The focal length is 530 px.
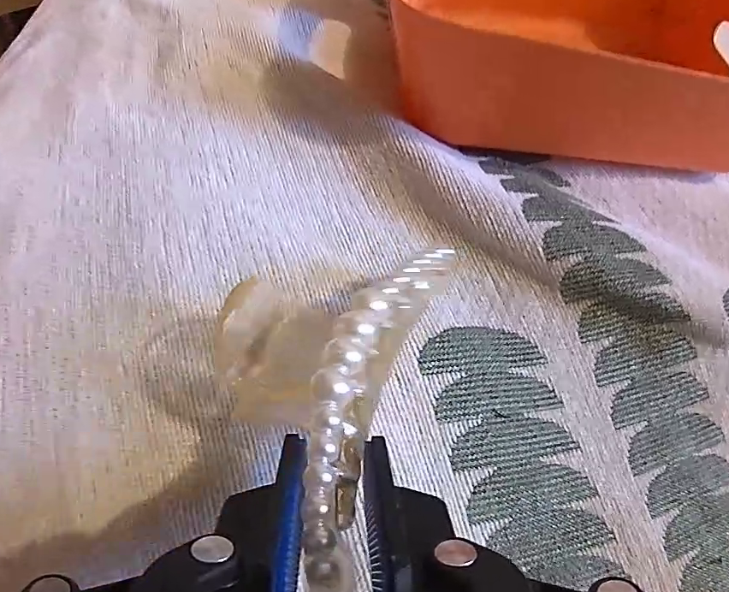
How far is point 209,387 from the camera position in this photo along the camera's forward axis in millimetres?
150

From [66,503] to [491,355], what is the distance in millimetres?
143

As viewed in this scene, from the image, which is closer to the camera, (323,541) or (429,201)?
(323,541)

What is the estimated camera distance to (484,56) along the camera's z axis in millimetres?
175

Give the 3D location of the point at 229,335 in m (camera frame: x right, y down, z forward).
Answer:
(-0.042, 0.012, 0.159)

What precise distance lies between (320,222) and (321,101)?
0.07 metres

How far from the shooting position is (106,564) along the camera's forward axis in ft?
0.39

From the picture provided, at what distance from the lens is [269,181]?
0.20 meters

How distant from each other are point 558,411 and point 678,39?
0.26 metres

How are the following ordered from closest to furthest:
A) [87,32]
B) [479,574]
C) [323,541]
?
[479,574] < [323,541] < [87,32]

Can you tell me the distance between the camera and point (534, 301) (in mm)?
186

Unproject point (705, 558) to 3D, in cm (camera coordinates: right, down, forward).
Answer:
(12.0, 8.8, 13.8)

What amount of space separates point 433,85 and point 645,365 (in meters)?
0.13

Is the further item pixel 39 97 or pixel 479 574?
pixel 39 97

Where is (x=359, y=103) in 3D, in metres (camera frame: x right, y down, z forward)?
(-0.001, -0.083, 0.217)

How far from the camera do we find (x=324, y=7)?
0.27 m

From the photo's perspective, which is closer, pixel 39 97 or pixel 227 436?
pixel 227 436

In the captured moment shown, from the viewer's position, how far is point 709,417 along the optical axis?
0.17 metres

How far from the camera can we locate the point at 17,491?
0.13 metres

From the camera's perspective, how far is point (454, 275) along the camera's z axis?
0.19 m

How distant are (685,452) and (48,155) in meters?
0.29

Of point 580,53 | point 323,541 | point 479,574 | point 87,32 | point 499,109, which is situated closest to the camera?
point 479,574

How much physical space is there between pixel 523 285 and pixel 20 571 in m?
0.19
